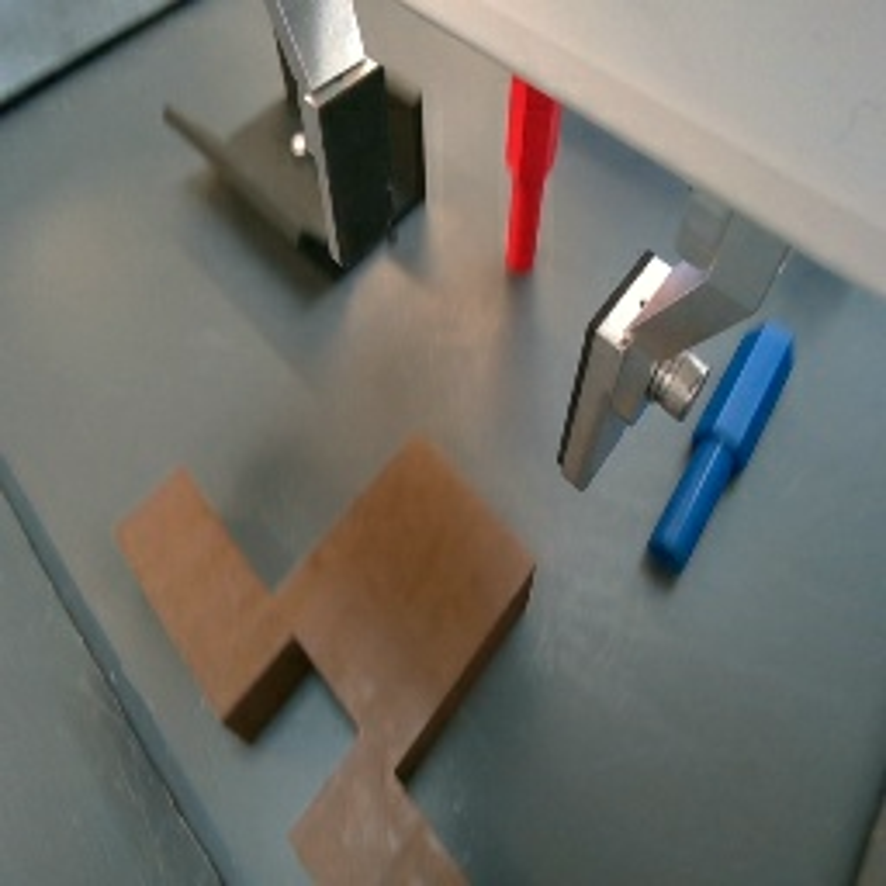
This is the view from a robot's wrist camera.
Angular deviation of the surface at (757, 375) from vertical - 86°
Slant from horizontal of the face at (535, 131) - 90°
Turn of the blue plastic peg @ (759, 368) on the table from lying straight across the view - 50°
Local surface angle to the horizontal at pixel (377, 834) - 2°
